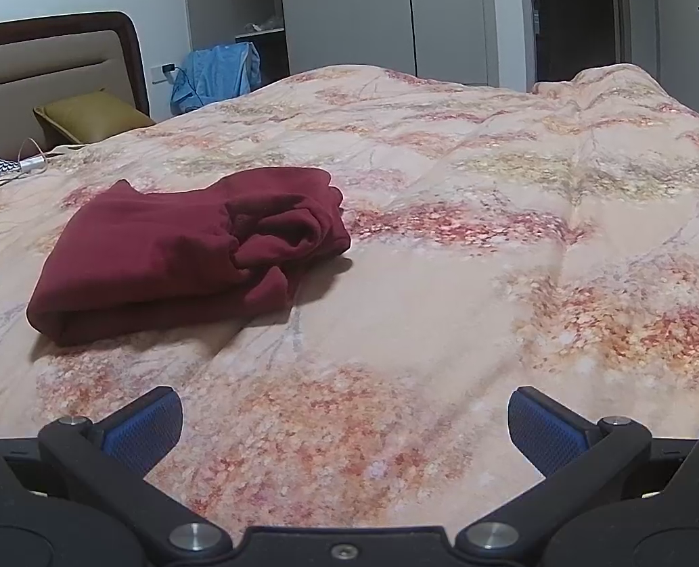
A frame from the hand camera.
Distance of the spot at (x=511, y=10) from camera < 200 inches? Yes.
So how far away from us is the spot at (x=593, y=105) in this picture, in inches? Roughly 39.6 inches.
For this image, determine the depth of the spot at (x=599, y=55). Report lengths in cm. Roughly 361.3 centimetres.
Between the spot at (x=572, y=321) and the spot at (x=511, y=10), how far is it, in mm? Roughly 2775 millimetres.
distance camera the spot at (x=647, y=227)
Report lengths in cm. Roughly 40.9 centimetres.
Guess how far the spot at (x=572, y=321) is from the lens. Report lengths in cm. Roughly 30.3 centimetres.
